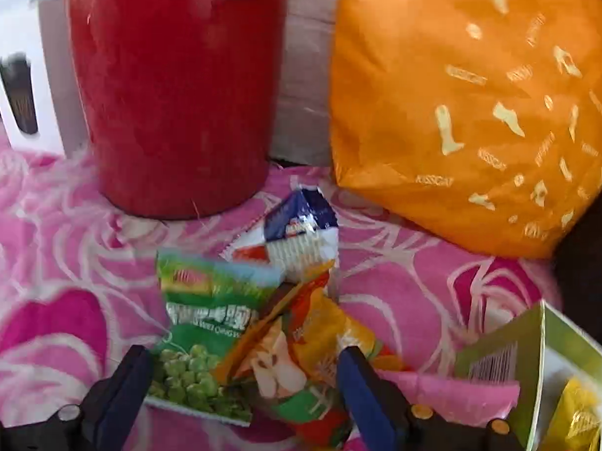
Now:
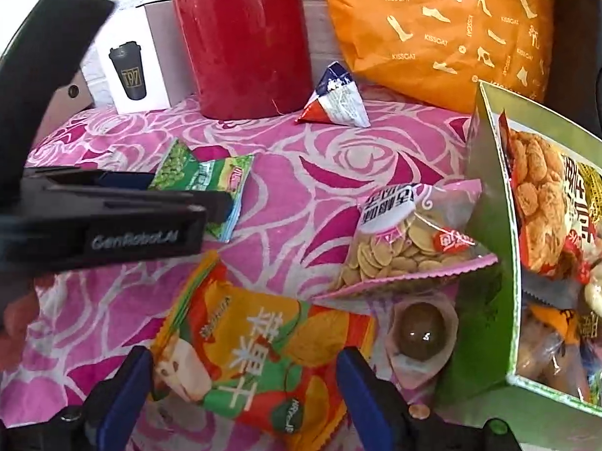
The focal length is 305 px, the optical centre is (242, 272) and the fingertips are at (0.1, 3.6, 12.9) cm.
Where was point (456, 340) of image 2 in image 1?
out of view
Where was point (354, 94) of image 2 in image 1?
[329, 245]
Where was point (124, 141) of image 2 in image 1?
out of view
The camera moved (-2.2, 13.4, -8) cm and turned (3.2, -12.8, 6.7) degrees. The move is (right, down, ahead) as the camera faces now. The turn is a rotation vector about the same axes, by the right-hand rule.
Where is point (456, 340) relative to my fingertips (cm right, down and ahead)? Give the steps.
In image 1: out of view, so can't triangulate
Depth by eye ≈ 11.1 cm
Right of the camera ≈ 9.7 cm
Down from the camera ≈ 3.1 cm
From the fingertips = (right, down, depth) - fingertips = (9.7, 3.1, 11.1) - (0.1, 3.6, 12.9) = (9.6, -0.5, -1.8) cm
Between the fingers? no
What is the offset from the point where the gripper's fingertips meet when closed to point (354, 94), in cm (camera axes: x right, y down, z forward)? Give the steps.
In image 1: (329, 245)
Lens distortion: too large to triangulate
Depth by eye ≈ 20.4 cm
Right of the camera ≈ 9.1 cm
Down from the camera ≈ -14.5 cm
From the fingertips = (right, down, depth) - fingertips = (9.1, -14.5, 20.4) - (0.1, 3.6, 12.9) = (9.0, -18.1, 7.5) cm
Between the fingers? no
